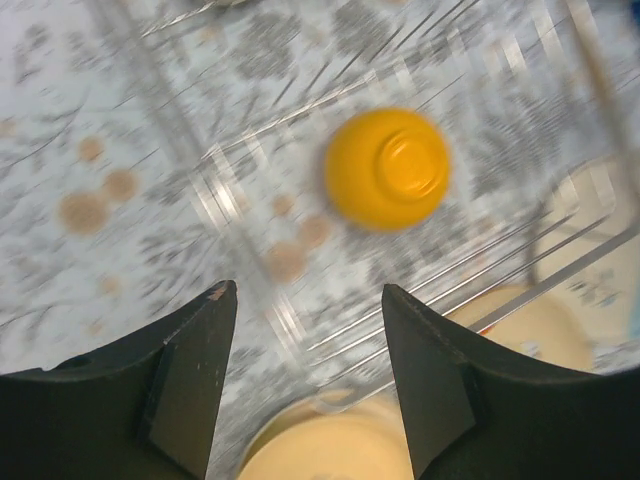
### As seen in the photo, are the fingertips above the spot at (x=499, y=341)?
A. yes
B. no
A

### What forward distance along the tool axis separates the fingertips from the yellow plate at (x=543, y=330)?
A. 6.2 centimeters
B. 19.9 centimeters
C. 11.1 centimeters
C

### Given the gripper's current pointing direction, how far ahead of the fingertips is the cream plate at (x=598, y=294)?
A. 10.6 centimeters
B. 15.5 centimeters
B

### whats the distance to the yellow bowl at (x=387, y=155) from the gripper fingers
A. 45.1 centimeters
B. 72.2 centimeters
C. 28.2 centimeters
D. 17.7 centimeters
D

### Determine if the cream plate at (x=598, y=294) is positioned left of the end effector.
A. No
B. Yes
A

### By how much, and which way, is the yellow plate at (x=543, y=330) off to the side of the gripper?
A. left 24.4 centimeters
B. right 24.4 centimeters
B

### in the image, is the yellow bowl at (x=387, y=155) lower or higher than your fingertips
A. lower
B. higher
B

